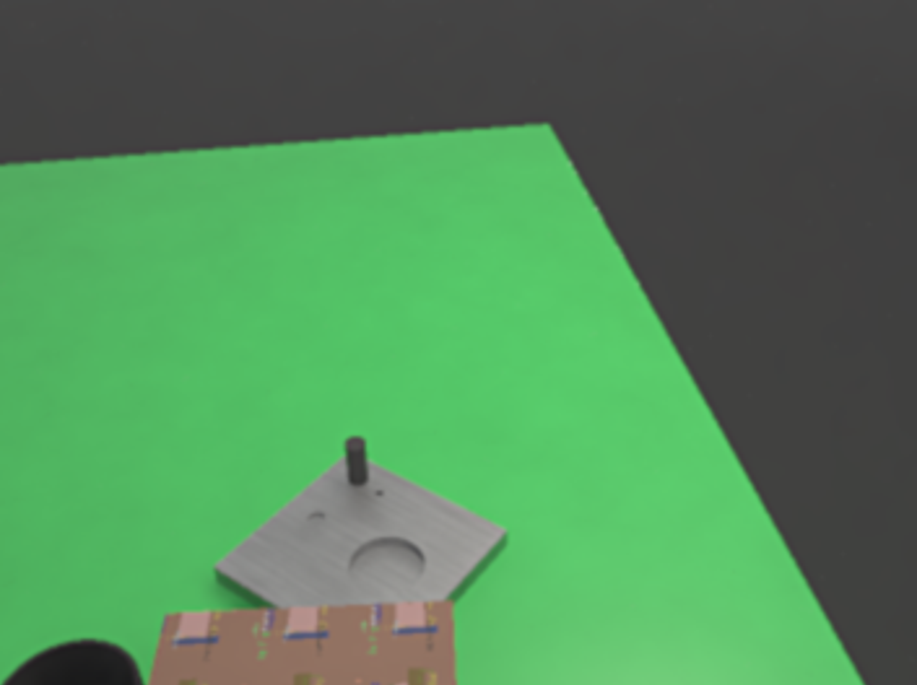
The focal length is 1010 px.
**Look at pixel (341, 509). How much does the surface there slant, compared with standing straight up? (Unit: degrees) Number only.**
90

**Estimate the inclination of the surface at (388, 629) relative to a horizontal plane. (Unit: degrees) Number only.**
0

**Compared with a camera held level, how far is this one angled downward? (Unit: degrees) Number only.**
36

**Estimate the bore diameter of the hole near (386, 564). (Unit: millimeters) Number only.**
48

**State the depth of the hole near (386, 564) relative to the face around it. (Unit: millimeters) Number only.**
8

